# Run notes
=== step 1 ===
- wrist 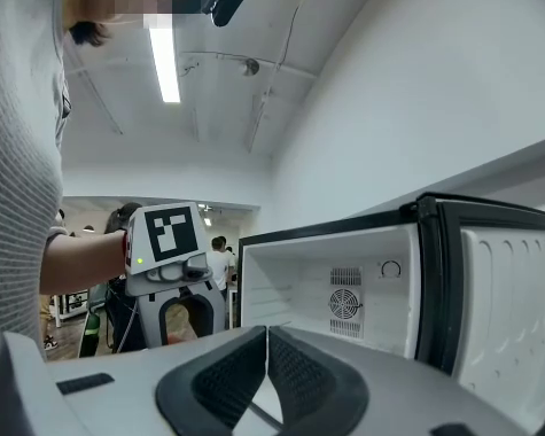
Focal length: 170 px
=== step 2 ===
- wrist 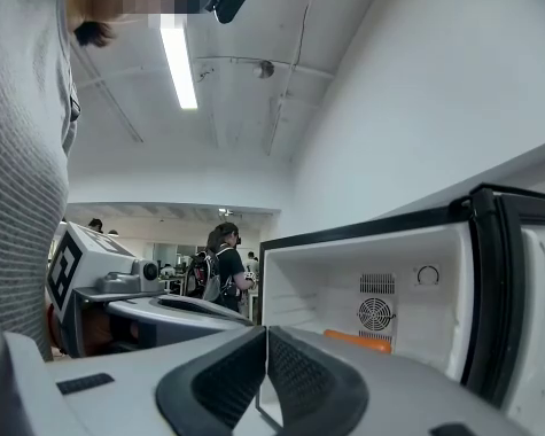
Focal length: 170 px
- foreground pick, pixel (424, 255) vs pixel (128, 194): Pixel (424, 255)
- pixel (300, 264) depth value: 1.5 feet
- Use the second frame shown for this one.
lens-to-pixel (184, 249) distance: 11.8 feet
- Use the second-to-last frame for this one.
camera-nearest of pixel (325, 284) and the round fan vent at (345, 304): The round fan vent at (345, 304)
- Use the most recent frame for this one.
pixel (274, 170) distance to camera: 9.2 feet
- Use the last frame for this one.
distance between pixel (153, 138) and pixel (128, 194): 3.5 feet
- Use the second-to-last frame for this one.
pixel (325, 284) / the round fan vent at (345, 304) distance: 0.3 feet
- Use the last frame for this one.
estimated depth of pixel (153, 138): 8.4 feet
